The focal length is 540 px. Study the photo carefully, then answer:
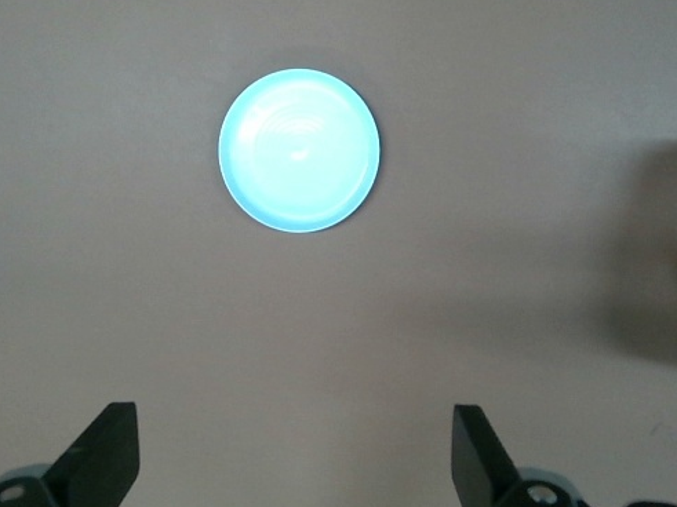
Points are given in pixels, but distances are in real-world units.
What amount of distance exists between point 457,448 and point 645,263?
1.872 ft

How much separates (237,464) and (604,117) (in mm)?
613

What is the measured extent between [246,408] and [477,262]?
1.118 ft

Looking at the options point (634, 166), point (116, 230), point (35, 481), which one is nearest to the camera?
point (35, 481)

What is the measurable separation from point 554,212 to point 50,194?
0.609 meters

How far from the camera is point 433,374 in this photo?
2.164 ft

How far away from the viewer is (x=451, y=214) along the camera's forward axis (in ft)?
2.054

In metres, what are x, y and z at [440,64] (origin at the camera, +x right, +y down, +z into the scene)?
(0.115, -0.215, 0.598)

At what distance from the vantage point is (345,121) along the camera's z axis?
1.980ft

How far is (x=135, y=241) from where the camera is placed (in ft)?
2.149

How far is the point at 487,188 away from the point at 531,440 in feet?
1.035

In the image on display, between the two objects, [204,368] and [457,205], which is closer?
[457,205]

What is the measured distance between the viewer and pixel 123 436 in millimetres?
142

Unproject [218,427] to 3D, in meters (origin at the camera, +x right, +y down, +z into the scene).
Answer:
(-0.154, 0.223, 0.689)

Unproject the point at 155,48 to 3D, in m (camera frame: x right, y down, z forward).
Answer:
(-0.216, -0.241, 0.614)

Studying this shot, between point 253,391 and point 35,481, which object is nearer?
point 35,481

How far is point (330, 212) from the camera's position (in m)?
0.623

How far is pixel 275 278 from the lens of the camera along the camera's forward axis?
2.138 ft

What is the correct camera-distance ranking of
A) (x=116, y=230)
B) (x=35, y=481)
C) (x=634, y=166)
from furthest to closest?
(x=116, y=230), (x=634, y=166), (x=35, y=481)

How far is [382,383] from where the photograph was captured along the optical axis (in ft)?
2.184

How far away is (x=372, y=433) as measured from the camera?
2.222 feet

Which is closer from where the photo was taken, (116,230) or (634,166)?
(634,166)

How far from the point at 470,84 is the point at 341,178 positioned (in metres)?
0.181
